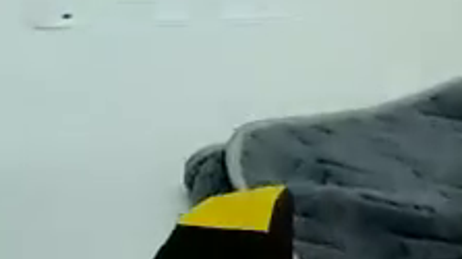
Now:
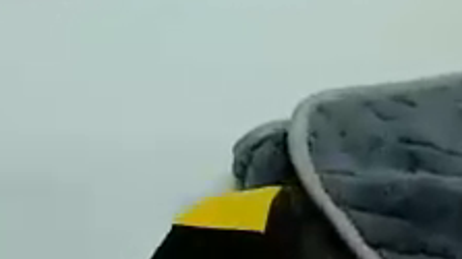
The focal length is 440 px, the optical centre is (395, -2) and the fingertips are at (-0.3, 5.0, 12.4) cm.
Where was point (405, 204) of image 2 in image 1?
[316, 212]
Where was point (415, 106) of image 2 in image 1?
[331, 134]
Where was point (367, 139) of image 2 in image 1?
[290, 159]
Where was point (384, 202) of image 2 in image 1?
[299, 207]
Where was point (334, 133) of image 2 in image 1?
[263, 154]
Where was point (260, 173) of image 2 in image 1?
[204, 183]
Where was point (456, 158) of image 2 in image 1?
[361, 175]
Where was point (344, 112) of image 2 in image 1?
[273, 138]
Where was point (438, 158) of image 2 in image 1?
[346, 175]
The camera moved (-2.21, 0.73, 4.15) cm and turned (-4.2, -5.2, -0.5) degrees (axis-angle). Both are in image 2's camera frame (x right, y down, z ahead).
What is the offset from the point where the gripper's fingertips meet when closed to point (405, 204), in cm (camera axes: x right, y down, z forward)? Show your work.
Same point in image 1: (316, 212)
Lens distortion: too large to triangulate
Estimated depth: about 13.2 cm
Right of the camera: about 0.3 cm
Down from the camera: about 6.7 cm
Offset = (right, down, depth) - fingertips = (0.3, 6.7, 13.2) - (-0.3, 5.0, 12.4) = (0.6, 1.7, 0.8) cm
If I closed now, would that point be between the fingertips? maybe
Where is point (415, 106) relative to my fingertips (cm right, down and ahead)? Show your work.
Same point in image 1: (331, 134)
Lens distortion: small
With the camera's turn undone = (331, 134) rotated by (4.2, 5.2, 0.5) degrees = (371, 98)
Shift in x = 371 - 415 = -44 px
Pixels from centre = 371 - 395 = -24 px
Depth = (focal length * move right - pixels from centre * move ahead) / shift = (440 * (-2.21) - (-24) * 4.15) / (-44) = (-972.4 - (-99.6)) / (-44) = -872.8 / (-44) = 19.8 cm
Right of the camera = (x - centre x) * depth / focal length = (415 - 395) * 19.8 / 440 = 0.9 cm
Down from the camera = (y - centre y) * depth / focal length = (106 - (-2)) * 19.8 / 440 = 4.9 cm
Offset = (right, down, depth) - fingertips = (0.9, 4.9, 19.8) - (-0.3, 5.0, 12.4) = (1.2, -0.1, 7.4) cm
If I closed now, would that point be between the fingertips? no
